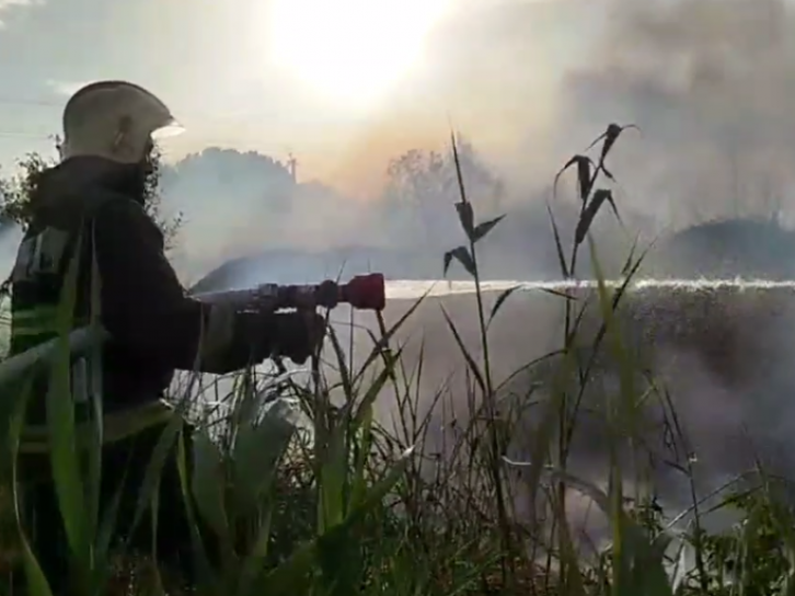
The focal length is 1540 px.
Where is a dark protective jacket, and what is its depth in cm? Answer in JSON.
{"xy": [119, 294], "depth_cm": 395.9}
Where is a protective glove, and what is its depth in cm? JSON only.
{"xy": [298, 334], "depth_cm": 376.7}
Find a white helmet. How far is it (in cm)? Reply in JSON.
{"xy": [114, 122], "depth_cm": 409.6}
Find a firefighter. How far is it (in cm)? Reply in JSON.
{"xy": [133, 318], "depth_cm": 398.0}
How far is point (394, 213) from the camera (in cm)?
394.9
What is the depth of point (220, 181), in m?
4.356
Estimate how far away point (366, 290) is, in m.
3.662
